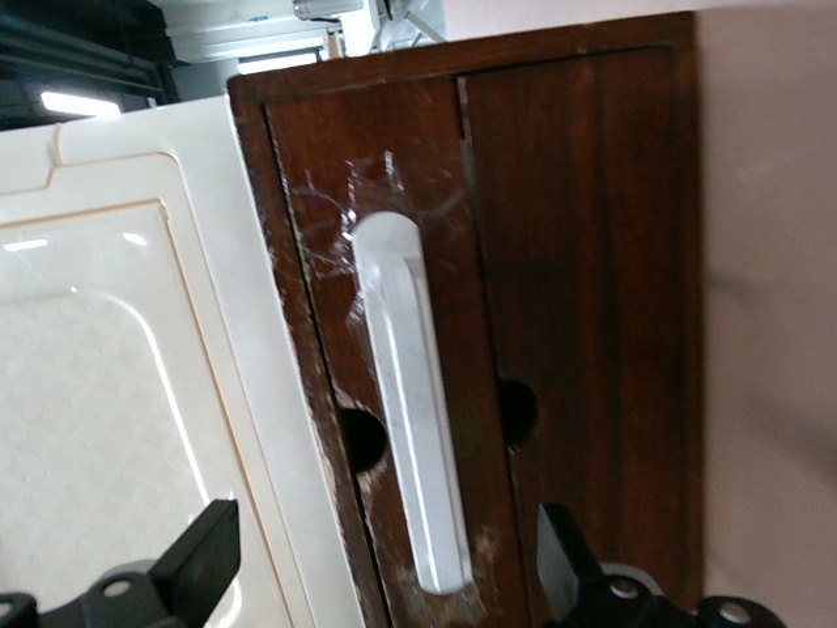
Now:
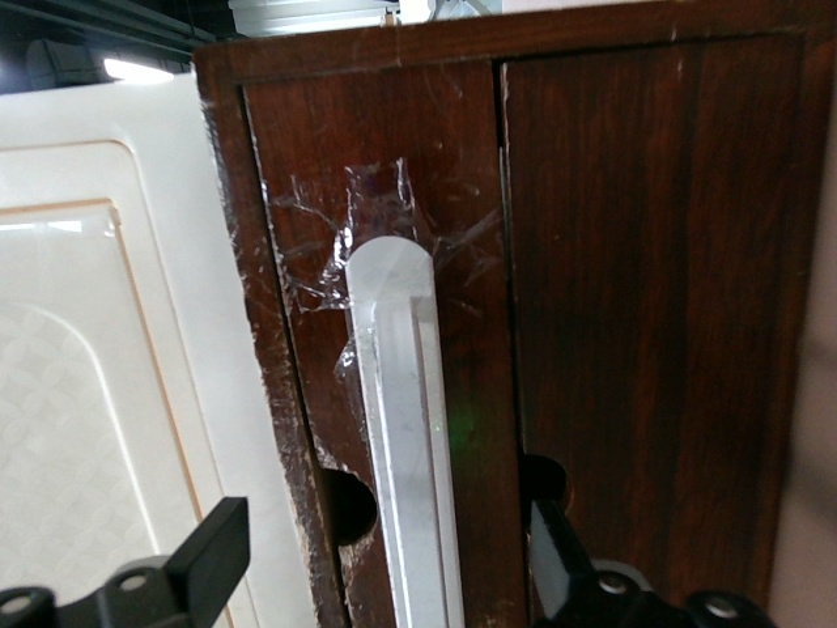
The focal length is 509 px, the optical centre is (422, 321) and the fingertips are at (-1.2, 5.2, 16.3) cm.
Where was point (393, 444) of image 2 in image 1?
[404, 378]
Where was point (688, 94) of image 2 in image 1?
[596, 93]
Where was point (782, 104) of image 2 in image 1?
[664, 96]
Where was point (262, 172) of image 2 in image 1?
[282, 168]
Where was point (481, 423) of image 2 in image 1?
[465, 358]
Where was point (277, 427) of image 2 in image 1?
[303, 374]
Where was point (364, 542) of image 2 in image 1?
[378, 468]
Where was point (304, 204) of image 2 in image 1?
[316, 192]
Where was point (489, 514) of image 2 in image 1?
[478, 435]
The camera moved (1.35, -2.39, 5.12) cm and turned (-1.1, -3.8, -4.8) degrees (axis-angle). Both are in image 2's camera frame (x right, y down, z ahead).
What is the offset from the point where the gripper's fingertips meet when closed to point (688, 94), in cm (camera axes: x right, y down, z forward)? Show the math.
In image 1: (596, 93)
Lens distortion: small
Without the rotation = (596, 93) rotated by (1.1, 3.8, 4.8) degrees = (656, 92)
Shift in x = 656 - 688 = -32 px
Pixels from centre = 656 - 422 = 234 px
Depth = (focal length * move right - pixels from centre * move ahead) / shift = (509 * 1.35 - 234 * 5.12) / (-32) = (687.15 - 1198.08) / (-32) = -510.93 / (-32) = 16.0 cm
Right of the camera ≈ 8.5 cm
Down from the camera ≈ -7.2 cm
From the fingertips = (right, down, depth) - fingertips = (8.5, -7.2, 16.0) - (-1.2, 5.2, 16.3) = (9.7, -12.4, -0.3) cm
Between the fingers? no
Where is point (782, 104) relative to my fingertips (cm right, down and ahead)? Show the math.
In image 1: (664, 96)
Lens distortion: small
Without the rotation = (664, 96) rotated by (1.1, 3.8, 4.8) degrees = (729, 99)
Shift in x = 729 - 782 = -53 px
Pixels from centre = 729 - 422 = 307 px
Depth = (focal length * move right - pixels from centre * move ahead) / shift = (509 * 1.35 - 307 * 5.12) / (-53) = (687.15 - 1571.84) / (-53) = -884.69 / (-53) = 16.7 cm
Right of the camera = (x - centre x) * depth / focal length = (782 - 422) * 16.7 / 509 = 11.8 cm
Down from the camera = (y - centre y) * depth / focal length = (104 - 321) * 16.7 / 509 = -7.1 cm
From the fingertips = (right, down, depth) - fingertips = (11.8, -7.1, 16.7) - (-1.2, 5.2, 16.3) = (13.0, -12.3, 0.4) cm
Between the fingers? no
